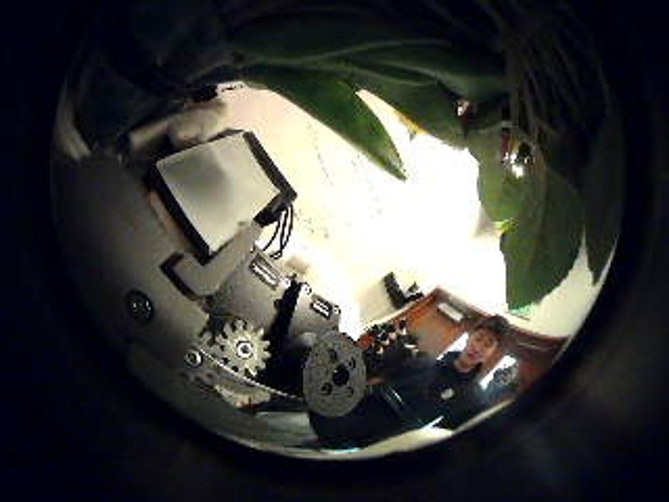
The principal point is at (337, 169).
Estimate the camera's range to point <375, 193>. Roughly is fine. roughly 1150 millimetres
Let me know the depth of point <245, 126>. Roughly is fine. roughly 1032 millimetres
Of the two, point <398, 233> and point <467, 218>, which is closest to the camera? point <398, 233>
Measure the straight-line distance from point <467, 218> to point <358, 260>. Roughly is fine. roughly 1312 millimetres
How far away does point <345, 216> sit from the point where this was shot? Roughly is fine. roughly 1090 millimetres
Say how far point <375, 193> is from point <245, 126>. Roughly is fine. roughly 1072 millimetres
